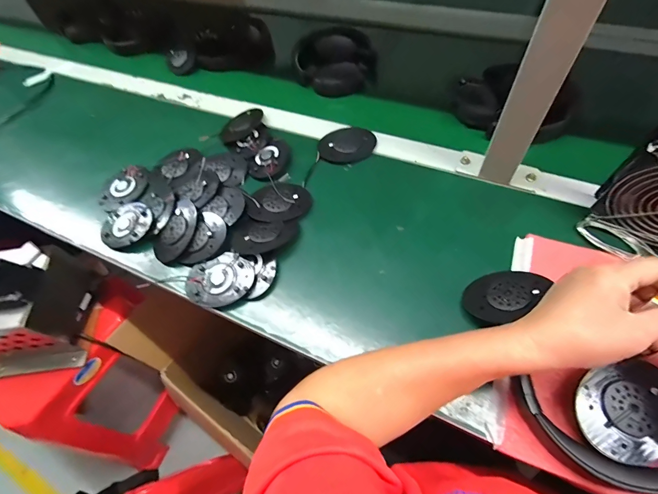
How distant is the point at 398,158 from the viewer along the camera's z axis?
0.488 meters

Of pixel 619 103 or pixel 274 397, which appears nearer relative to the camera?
pixel 619 103

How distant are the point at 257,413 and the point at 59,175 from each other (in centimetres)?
77.9

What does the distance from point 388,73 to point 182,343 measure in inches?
35.18

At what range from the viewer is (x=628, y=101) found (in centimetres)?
64.0

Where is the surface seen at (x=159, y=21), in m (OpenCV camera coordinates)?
(-0.413, -0.548, 0.816)

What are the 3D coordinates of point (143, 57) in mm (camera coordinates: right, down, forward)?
(-391, -398, 707)

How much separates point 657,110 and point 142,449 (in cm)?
135.8

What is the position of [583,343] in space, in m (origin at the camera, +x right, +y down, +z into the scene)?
(0.183, 0.069, 0.242)

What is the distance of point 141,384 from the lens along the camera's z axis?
3.837ft

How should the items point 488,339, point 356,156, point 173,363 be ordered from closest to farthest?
1. point 488,339
2. point 356,156
3. point 173,363

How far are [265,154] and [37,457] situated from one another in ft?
3.844

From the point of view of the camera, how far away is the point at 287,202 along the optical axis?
452 mm

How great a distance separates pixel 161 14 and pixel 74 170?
1.508 ft

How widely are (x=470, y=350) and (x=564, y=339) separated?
65 mm

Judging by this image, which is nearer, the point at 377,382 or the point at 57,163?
the point at 377,382

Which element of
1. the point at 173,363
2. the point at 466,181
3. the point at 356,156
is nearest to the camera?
the point at 466,181

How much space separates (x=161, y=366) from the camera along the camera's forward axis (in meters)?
0.788

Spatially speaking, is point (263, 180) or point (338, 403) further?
point (263, 180)

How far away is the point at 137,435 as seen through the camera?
2.771 feet

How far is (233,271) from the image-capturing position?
1.333ft

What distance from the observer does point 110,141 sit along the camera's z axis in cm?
64.3

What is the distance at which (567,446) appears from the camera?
271 mm
